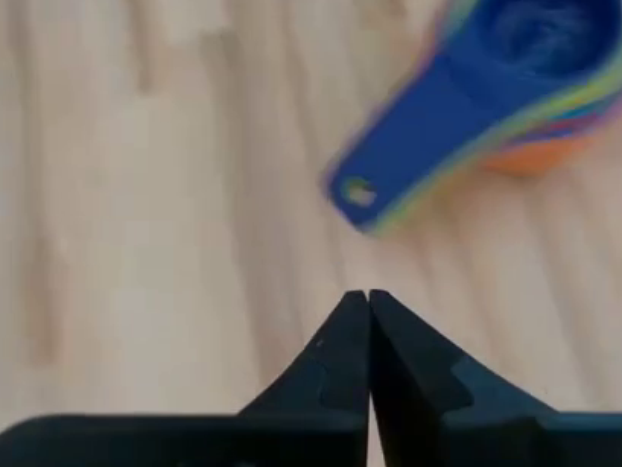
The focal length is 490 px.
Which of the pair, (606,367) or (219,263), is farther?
(219,263)

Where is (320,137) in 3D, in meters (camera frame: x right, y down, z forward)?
(0.005, -0.051, 0.261)

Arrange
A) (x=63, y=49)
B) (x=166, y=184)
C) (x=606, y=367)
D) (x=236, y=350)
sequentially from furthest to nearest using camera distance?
(x=63, y=49) > (x=166, y=184) > (x=236, y=350) > (x=606, y=367)

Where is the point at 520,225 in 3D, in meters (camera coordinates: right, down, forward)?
(0.099, -0.004, 0.229)

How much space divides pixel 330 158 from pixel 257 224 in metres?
0.051

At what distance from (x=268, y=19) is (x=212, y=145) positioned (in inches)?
3.21

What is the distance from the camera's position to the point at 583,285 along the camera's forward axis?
0.716ft

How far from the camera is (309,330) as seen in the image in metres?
0.242

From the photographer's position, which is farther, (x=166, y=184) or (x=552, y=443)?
(x=166, y=184)

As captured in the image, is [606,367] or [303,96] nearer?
[606,367]

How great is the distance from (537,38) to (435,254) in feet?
0.337

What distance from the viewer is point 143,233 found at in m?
0.273

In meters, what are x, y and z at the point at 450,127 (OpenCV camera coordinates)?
(0.050, -0.038, 0.174)

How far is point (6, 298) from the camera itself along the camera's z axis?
0.285m

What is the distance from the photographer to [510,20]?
0.187 m

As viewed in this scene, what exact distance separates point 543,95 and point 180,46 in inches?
8.36

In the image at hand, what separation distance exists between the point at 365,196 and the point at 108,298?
0.163m

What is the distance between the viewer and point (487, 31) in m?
0.180

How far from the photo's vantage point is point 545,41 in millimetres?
184

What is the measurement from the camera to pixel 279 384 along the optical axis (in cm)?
6.5

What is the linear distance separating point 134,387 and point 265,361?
0.072 m

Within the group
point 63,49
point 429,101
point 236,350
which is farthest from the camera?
point 63,49

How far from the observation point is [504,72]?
0.562 feet
